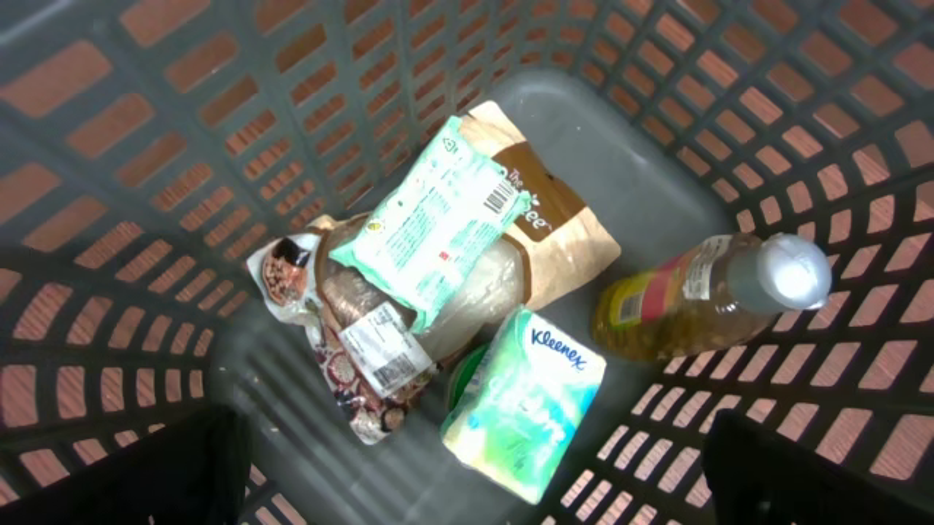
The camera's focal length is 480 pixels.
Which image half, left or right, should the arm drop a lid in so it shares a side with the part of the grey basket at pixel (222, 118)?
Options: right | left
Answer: left
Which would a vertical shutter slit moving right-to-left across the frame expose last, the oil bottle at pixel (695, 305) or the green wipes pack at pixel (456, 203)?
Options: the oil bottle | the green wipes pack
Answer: the green wipes pack
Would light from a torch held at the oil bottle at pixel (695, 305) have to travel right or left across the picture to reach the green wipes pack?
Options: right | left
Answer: left
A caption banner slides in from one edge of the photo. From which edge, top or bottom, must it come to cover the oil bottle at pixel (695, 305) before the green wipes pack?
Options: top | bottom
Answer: bottom
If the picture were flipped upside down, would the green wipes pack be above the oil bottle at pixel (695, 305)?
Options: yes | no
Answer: no
